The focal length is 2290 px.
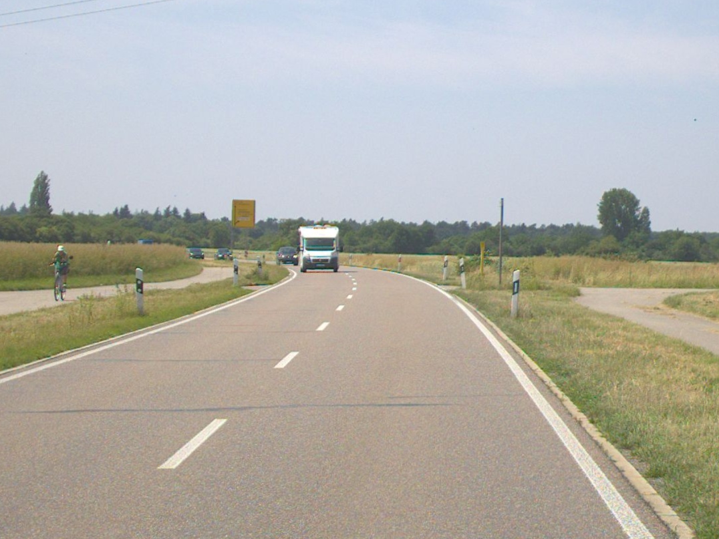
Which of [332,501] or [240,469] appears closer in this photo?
[332,501]

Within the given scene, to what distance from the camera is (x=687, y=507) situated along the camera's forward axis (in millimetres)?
13068

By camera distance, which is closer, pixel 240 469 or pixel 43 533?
pixel 43 533

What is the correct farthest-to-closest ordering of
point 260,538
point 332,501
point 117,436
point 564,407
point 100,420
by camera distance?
1. point 564,407
2. point 100,420
3. point 117,436
4. point 332,501
5. point 260,538

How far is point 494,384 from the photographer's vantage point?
23785 millimetres

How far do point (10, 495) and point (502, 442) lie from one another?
461 cm

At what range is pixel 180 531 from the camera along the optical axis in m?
11.9

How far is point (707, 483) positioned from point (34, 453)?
5115mm

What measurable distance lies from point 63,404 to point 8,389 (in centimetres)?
258

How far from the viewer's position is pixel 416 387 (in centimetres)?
2305

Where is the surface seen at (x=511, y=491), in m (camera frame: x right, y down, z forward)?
(0.91, 1.32, 13.67)

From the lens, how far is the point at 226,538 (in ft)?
38.3

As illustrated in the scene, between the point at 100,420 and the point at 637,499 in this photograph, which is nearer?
the point at 637,499

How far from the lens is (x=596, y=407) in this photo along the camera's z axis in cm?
2068

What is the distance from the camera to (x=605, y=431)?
59.7 feet

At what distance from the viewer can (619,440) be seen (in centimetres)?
1741

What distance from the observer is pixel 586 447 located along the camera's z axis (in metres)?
16.5

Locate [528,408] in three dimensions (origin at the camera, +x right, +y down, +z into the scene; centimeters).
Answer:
(148, 122, 2011)

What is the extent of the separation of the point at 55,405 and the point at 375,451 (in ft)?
17.2

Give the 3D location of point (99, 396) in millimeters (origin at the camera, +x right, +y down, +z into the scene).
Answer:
(-2474, 1202, 21895)

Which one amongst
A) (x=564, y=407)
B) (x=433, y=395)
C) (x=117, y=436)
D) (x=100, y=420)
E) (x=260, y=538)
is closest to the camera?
(x=260, y=538)

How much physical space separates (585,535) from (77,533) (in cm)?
261

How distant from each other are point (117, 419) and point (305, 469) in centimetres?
429
